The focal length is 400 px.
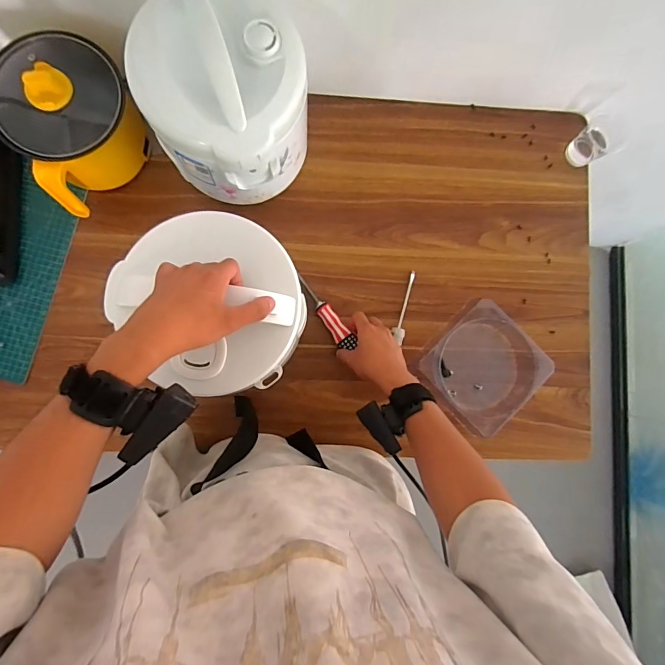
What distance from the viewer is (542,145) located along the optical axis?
70.0 centimetres

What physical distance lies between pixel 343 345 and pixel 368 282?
0.119m

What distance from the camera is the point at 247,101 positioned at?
0.445 meters

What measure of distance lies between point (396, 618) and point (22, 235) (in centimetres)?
72.7

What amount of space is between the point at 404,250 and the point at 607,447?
4.294ft

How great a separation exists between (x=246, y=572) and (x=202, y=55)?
1.610 feet

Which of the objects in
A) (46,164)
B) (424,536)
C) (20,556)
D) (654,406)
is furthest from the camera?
(654,406)

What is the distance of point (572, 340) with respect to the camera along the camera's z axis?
0.668m

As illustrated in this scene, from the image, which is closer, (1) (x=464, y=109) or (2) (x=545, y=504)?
(1) (x=464, y=109)

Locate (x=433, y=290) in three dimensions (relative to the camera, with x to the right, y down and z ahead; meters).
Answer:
(0.169, -0.070, 0.663)

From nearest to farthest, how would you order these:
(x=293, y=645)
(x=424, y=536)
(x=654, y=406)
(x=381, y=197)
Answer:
(x=293, y=645), (x=424, y=536), (x=381, y=197), (x=654, y=406)

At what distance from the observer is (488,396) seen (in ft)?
2.141

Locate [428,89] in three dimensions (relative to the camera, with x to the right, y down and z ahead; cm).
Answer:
(16.3, -41.1, 67.0)

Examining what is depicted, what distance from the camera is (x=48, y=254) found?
0.623 meters

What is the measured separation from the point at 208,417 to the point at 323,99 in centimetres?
55.8

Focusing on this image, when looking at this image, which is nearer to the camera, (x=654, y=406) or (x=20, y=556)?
(x=20, y=556)

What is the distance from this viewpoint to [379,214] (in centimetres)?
66.3

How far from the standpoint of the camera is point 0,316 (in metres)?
0.615

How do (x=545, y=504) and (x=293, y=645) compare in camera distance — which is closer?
(x=293, y=645)

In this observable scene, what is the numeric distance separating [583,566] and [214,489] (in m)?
1.610

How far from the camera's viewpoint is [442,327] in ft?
2.153

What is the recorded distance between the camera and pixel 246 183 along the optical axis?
519mm

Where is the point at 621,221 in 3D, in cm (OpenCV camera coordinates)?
(106.0, -40.7, 144.8)
